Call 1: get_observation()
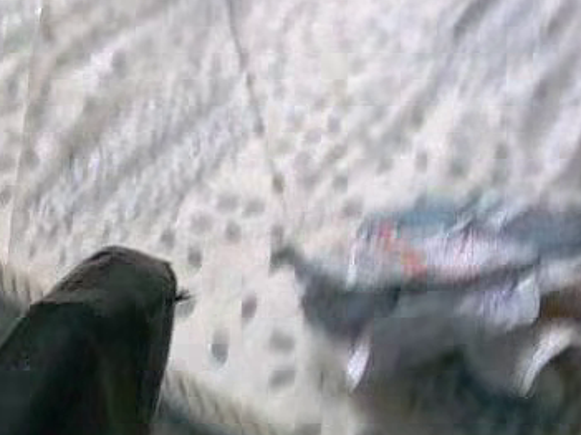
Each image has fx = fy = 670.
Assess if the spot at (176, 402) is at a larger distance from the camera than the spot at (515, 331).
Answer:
yes
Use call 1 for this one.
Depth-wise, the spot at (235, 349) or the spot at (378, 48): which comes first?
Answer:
Pretty sure it's the spot at (235, 349).
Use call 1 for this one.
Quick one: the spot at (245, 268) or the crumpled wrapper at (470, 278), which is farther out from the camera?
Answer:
The spot at (245, 268), by depth.
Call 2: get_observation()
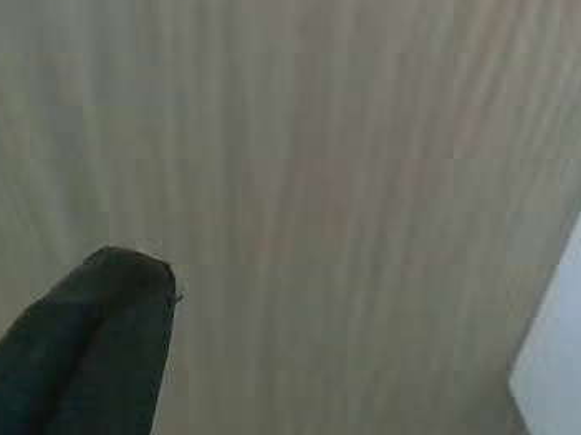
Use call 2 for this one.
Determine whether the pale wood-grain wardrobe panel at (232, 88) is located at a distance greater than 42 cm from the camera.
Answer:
no
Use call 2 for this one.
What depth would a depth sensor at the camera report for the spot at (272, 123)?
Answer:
It's 18.1 cm away.
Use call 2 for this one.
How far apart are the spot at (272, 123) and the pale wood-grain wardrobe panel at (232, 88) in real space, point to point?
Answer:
About 1.5 cm apart.
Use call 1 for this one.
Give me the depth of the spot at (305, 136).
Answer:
It's 28.5 cm away.
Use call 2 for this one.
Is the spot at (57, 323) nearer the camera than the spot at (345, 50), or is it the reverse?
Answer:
It looks like the spot at (57, 323) is nearer.
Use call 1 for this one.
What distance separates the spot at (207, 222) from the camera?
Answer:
Roughly 25.1 cm.
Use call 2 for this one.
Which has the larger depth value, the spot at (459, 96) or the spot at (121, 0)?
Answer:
The spot at (459, 96) sits farther back.
